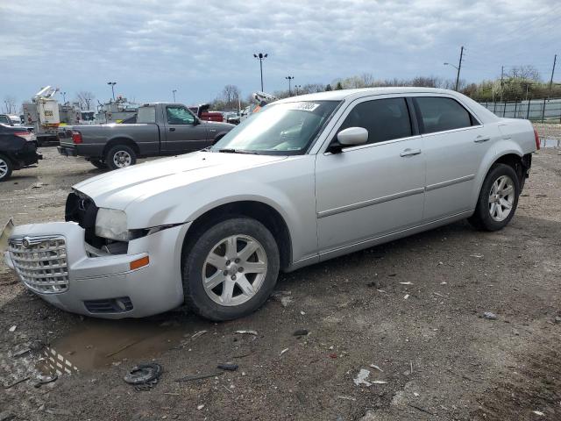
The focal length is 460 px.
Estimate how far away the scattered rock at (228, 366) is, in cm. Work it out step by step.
Opposite edges: (216, 367), (238, 367)
Real size: about 13.4 cm
Size in the image = 238 - 216 = 22 px
Depth = focal length * real size / size in the image = 460 * 13.4 / 22 = 280.2 cm
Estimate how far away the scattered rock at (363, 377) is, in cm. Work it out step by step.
Opposite edges: (353, 380), (370, 380)
Real size: about 9.8 cm
Size in the image = 370 - 353 = 17 px
Depth = focal length * real size / size in the image = 460 * 9.8 / 17 = 265.2 cm
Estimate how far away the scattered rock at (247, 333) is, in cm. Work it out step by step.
Opposite edges: (235, 331), (257, 333)
Real size: about 16.2 cm
Size in the image = sqrt((257 - 235)^2 + (333 - 331)^2) = 22 px
Depth = focal length * real size / size in the image = 460 * 16.2 / 22 = 338.7 cm
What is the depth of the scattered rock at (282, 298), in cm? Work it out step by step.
Opposite edges: (271, 299), (293, 299)
Real size: about 18.7 cm
Size in the image = 293 - 271 = 22 px
Depth = focal length * real size / size in the image = 460 * 18.7 / 22 = 391.0 cm
